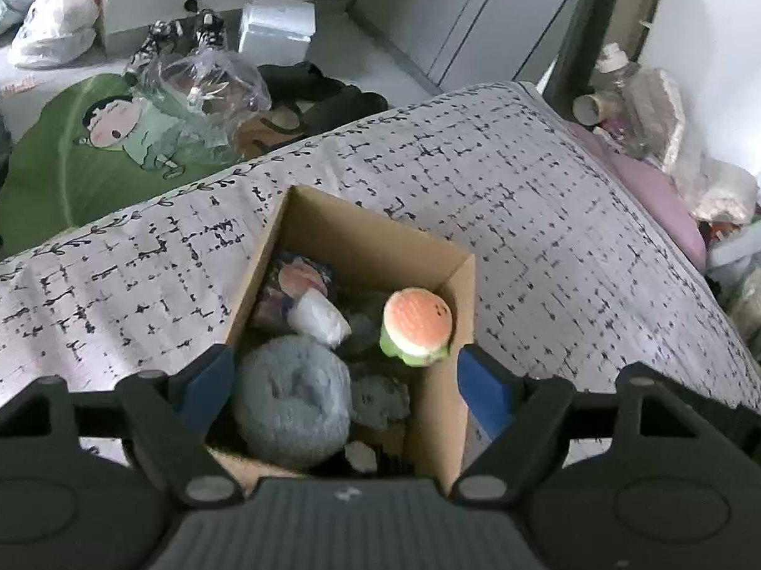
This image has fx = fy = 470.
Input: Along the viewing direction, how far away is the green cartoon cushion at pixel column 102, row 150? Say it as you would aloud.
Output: Ninety-three centimetres.
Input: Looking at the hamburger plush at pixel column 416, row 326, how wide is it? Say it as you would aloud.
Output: Five centimetres.
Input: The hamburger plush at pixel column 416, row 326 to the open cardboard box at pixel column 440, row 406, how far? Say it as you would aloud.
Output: Six centimetres.
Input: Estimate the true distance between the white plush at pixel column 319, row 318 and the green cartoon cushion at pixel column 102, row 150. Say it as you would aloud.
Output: Eighty-seven centimetres.
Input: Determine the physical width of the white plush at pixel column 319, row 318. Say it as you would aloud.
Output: Three centimetres.
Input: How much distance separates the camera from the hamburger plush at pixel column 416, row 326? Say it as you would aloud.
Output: Thirty-two centimetres.
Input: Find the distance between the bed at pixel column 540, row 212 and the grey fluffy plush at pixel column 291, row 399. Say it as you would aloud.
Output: Forty-one centimetres.
